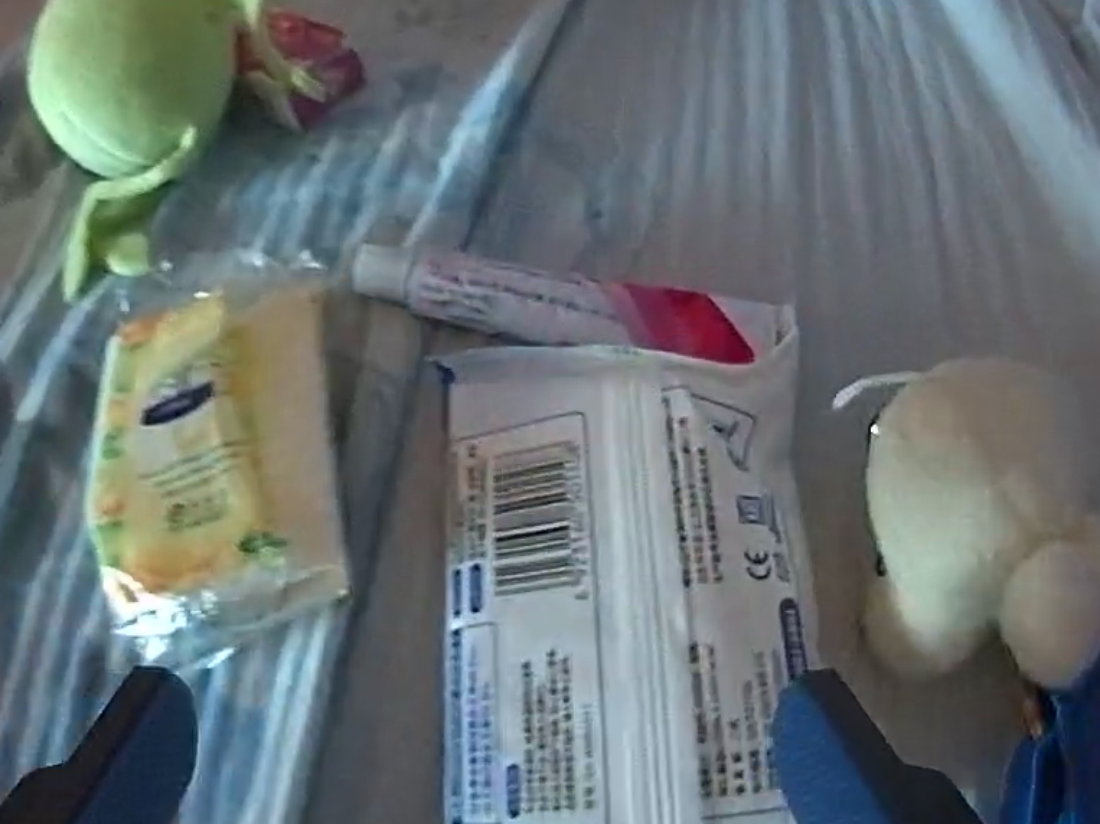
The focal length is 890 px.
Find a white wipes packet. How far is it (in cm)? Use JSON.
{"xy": [601, 607], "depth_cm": 14.2}
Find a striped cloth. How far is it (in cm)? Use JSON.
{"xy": [789, 143], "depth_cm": 20.8}
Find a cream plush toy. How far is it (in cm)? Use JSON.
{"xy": [979, 520], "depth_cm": 11.7}
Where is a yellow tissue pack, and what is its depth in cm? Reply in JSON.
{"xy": [214, 461], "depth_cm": 16.3}
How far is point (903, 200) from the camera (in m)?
0.20
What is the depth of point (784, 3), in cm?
23.5
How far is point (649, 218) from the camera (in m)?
0.20
